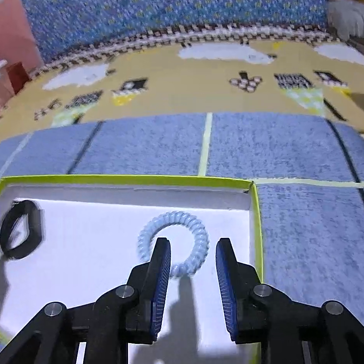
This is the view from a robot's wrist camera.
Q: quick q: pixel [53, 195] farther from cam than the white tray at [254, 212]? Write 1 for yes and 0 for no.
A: 1
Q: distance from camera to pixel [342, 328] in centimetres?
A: 4.9 cm
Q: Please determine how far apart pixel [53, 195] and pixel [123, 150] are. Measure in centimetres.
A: 9.5 cm
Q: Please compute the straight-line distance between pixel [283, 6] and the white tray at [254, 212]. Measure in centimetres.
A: 128.3 cm
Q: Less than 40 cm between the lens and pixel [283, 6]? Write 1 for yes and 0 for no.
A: 0
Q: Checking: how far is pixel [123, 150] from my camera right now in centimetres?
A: 26.9 cm
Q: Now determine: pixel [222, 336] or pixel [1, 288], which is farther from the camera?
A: Pixel [1, 288]
